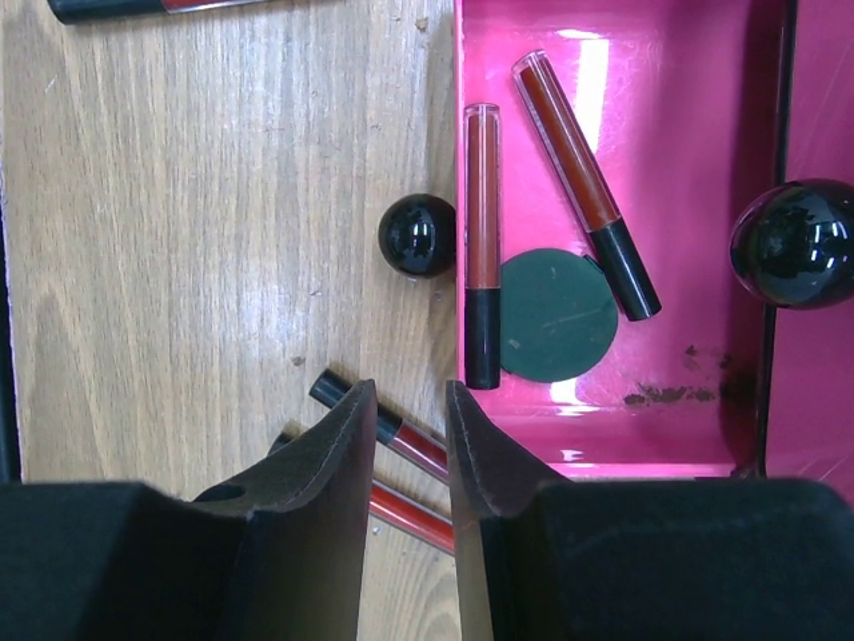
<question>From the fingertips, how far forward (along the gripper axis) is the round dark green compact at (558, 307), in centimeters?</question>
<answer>5.2 cm</answer>
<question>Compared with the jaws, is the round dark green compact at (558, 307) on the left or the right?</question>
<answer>right</answer>
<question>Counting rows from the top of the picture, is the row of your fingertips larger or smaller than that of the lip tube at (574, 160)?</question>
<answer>larger</answer>
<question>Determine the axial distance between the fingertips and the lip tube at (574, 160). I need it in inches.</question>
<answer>3.3 in</answer>
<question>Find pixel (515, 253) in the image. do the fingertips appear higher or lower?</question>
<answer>lower</answer>
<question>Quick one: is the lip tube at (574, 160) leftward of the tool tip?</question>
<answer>no</answer>
